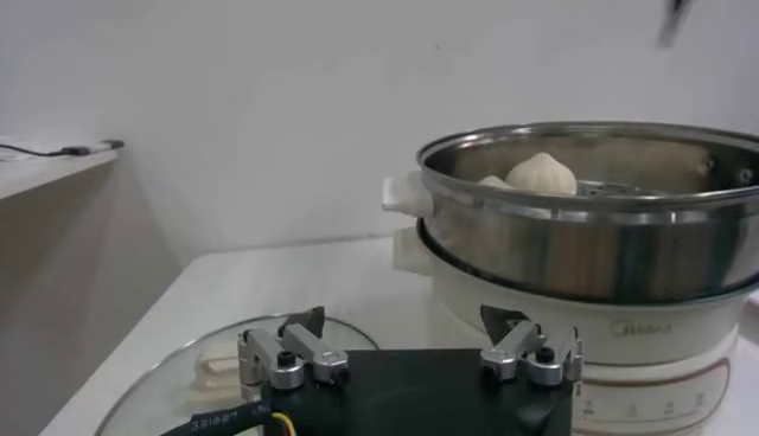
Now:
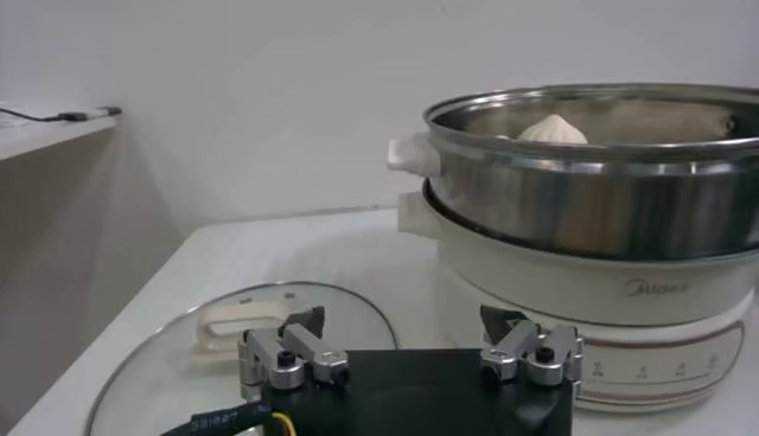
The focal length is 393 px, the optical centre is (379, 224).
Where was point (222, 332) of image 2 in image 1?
[220, 368]
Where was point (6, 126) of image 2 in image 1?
[9, 160]
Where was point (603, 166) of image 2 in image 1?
[587, 215]
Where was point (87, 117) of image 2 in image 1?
[89, 151]
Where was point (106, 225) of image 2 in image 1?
[104, 255]
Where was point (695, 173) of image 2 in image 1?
[675, 222]
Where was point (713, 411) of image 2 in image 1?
out of view
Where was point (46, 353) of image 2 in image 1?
[39, 384]
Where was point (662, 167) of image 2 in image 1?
[644, 217]
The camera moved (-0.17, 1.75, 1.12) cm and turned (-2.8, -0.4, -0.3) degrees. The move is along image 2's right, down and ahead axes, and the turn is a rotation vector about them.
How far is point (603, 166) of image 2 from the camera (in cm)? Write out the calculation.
Match in image 1: (587, 215)
Lens distortion: small
With the camera's turn undone = (587, 215) rotated by (2.8, 0.4, 0.3) degrees = (591, 197)
Disparity in y = 197 - 166 = 31 px
Pixels from centre = 197 - 224 = -27 px
Depth = (focal length * move down - pixels from centre * move ahead) / disparity = (393 * 1.75 - (-27) * 1.12) / 31 = (687.75 - (-30.24)) / 31 = 717.99 / 31 = 23.2 cm
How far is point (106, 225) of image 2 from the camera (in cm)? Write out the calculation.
Match in image 1: (104, 255)
Lens distortion: small
With the camera's turn undone = (104, 255) rotated by (2.8, 0.4, 0.3) degrees = (109, 234)
Disparity in y = 234 - 225 = 9 px, too small to triangulate
Depth by eye ~ 73.7 cm
